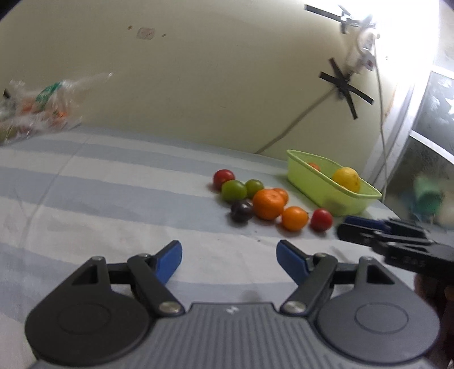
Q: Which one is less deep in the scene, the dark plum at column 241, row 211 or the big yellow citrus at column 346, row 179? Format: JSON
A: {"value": "dark plum"}
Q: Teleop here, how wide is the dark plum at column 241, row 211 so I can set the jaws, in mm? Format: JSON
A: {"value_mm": 26}
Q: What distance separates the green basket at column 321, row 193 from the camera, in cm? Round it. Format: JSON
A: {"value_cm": 33}
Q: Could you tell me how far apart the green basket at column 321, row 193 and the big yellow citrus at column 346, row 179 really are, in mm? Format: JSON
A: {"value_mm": 82}
